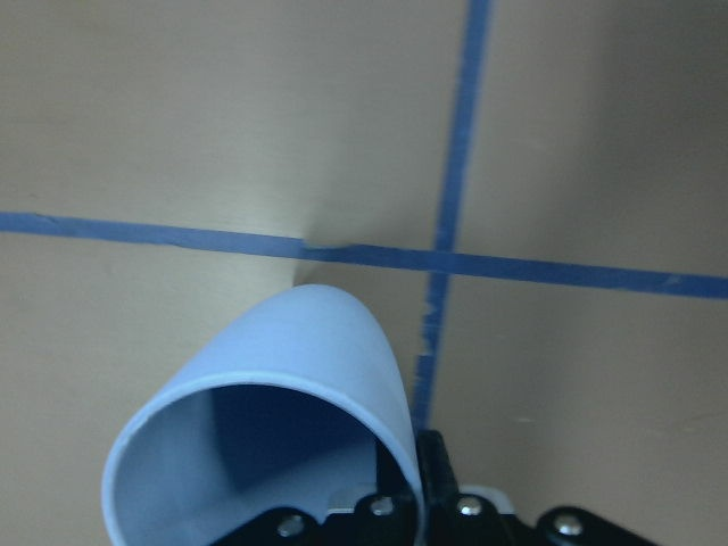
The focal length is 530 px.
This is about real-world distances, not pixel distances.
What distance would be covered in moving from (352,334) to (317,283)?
0.295 feet

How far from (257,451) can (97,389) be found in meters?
0.14

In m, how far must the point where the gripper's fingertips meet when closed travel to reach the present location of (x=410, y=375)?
0.10

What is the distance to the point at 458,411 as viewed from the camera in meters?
0.27

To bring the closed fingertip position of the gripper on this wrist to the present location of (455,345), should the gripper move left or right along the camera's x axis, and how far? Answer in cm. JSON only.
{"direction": "right", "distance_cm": 3.1}

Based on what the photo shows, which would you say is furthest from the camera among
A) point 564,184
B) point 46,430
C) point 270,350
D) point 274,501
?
point 46,430

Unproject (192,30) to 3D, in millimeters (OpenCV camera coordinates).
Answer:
(-79, -109, 236)

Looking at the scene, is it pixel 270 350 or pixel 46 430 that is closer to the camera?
pixel 270 350

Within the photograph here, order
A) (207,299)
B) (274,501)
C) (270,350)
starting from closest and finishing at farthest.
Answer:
1. (270,350)
2. (274,501)
3. (207,299)

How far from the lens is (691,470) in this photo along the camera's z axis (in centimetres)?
26.1

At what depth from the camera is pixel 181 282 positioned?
26.3cm

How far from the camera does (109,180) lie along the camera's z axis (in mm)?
254

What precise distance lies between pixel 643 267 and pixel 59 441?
316 mm

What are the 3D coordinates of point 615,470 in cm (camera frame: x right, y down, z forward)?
(12.5, 10.0, 26.5)

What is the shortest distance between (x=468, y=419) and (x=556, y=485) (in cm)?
5.8

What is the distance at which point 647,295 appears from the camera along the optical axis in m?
0.24

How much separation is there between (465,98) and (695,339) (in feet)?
0.51

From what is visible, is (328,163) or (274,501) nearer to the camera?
(274,501)

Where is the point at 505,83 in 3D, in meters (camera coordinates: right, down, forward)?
(0.060, -0.082, 0.229)

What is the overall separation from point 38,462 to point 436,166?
0.27 meters

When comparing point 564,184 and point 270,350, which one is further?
point 564,184

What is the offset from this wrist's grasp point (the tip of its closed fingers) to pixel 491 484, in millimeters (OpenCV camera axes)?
(52, 51, 112)

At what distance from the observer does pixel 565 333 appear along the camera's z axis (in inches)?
9.90

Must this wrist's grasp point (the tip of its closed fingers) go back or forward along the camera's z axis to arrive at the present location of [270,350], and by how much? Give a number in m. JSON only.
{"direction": "back", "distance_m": 0.022}

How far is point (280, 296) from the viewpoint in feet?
0.68

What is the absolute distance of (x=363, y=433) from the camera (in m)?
0.20

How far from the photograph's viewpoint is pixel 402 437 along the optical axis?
13.4 cm
